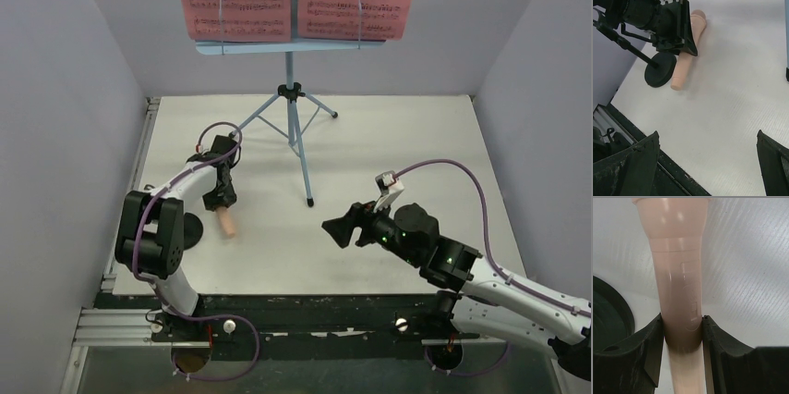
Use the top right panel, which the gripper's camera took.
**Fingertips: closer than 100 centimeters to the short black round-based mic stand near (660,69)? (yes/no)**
yes

